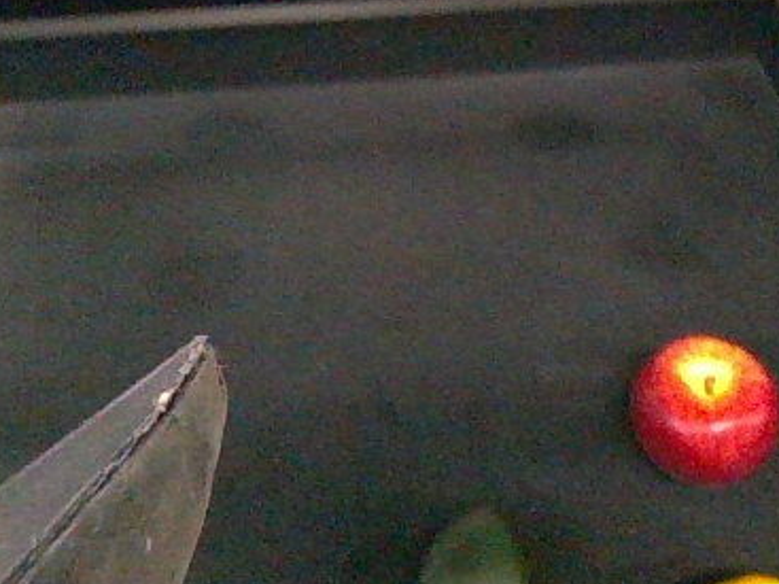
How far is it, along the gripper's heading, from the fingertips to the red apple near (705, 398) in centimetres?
25.2 cm
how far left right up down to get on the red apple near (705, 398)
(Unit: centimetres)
10.7 cm to the right, then 26.0 cm down
